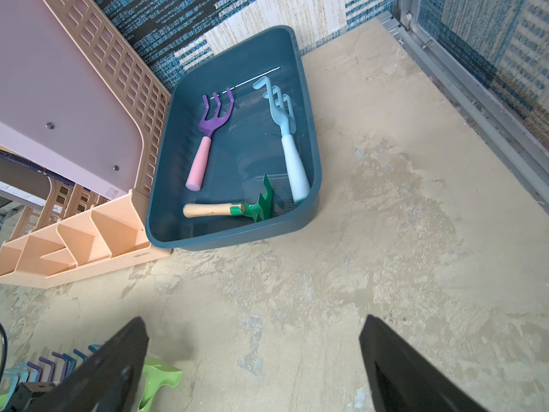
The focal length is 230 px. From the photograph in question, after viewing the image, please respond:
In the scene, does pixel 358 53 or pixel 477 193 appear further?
pixel 358 53

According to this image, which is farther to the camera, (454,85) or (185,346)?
(454,85)

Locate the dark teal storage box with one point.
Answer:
[232, 242]

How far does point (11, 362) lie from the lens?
396mm

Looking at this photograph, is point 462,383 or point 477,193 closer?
point 462,383

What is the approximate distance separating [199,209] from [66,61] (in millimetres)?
253

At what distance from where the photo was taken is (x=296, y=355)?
254 millimetres

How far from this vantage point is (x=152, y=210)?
0.323 m

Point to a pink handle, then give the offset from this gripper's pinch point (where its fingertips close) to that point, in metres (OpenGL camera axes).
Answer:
(206, 142), offset (-0.122, 0.160, -0.329)

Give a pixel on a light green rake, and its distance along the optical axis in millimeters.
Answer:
[158, 378], 250 millimeters

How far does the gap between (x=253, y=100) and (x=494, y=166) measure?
365 mm

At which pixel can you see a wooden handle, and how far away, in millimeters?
[225,209], 340 millimeters

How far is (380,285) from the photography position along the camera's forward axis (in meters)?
0.257

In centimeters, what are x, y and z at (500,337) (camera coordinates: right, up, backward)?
(19.0, -10.4, -21.4)

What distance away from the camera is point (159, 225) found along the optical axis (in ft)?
1.068

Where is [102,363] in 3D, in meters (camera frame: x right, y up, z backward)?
(-0.054, -0.045, -0.067)

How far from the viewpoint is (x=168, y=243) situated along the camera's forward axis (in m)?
0.283

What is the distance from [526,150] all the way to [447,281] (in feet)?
0.640

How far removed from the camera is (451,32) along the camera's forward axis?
0.384 metres

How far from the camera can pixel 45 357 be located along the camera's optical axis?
371mm

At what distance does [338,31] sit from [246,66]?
195mm
